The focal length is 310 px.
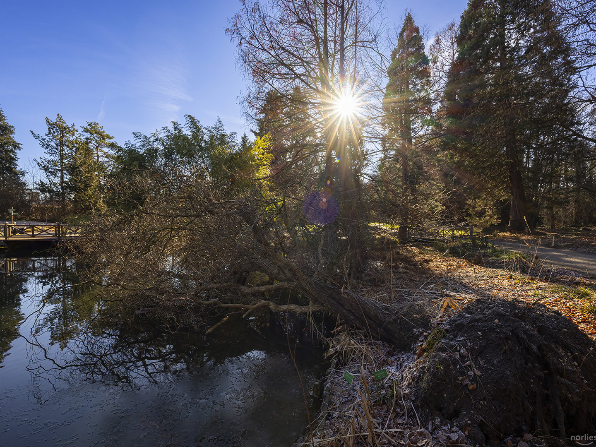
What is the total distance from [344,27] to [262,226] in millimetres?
6622

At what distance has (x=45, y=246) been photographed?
21.3 metres

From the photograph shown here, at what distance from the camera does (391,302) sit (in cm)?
603

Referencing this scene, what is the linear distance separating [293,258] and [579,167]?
16.6 metres

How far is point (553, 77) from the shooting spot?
1217 cm

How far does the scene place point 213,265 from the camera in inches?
263

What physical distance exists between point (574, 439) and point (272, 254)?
484cm

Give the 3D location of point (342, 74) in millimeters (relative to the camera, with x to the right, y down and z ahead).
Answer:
(1351, -4454, 9131)

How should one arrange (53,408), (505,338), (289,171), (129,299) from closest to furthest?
(505,338) < (53,408) < (129,299) < (289,171)

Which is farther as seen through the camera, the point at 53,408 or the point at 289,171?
the point at 289,171

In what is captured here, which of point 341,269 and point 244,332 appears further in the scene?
point 341,269

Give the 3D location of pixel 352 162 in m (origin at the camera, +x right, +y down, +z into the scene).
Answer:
(1.58, -1.74, 8.76)

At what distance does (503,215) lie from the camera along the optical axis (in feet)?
72.3

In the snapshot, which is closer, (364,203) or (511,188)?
(364,203)

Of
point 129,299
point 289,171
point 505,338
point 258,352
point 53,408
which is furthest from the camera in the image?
point 289,171

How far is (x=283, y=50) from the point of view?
28.3ft

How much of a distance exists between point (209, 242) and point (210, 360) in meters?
2.28

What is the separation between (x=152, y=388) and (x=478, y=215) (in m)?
19.5

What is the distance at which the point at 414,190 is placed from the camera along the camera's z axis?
9.08 m

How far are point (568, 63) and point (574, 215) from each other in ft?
50.4

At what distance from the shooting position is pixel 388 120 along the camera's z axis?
915cm

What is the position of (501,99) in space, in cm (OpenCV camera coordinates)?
(1006, -611, 1487)

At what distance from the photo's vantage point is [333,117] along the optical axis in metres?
9.08
